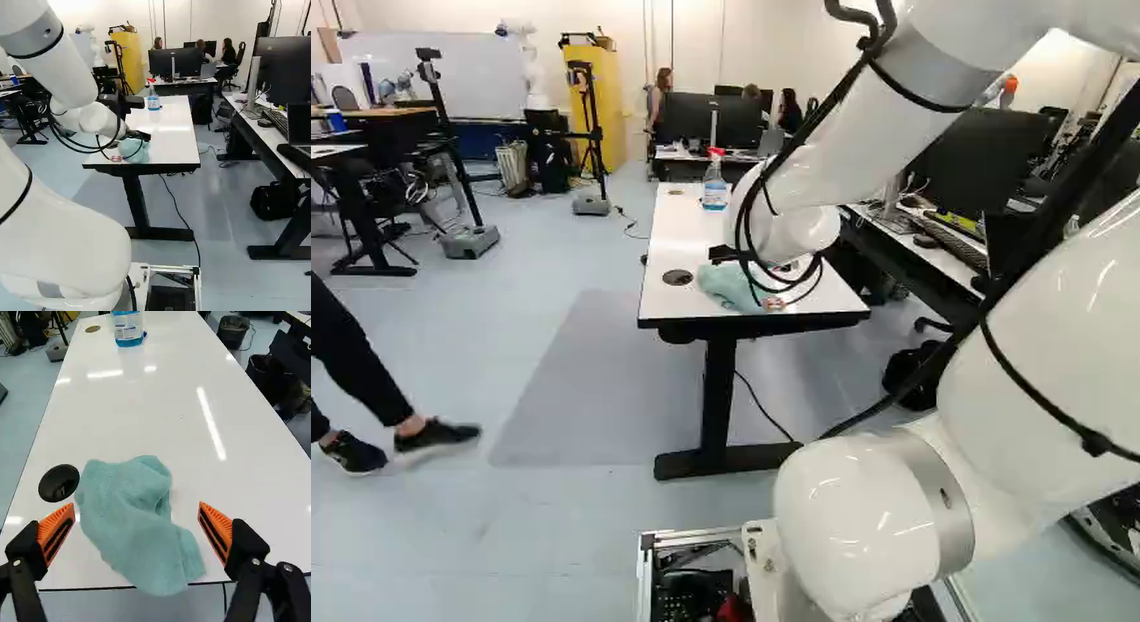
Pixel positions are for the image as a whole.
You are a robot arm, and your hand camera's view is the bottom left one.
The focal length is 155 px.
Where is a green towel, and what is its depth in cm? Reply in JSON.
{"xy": [129, 521], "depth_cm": 21.8}
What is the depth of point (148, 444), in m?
0.348
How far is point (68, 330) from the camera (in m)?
2.824
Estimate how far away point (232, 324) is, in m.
1.531
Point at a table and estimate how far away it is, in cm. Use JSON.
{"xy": [129, 415], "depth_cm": 40.3}
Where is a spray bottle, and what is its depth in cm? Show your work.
Pixel: (129, 329)
Opposite edges: (114, 330), (142, 326)
Size in pixels = √((142 - 114)² + (330 - 326)²) = 28 px
True size ≈ 10.4 cm
Depth = focal length × true size / size in pixels = 155 × 10.4 / 28 = 57.6 cm
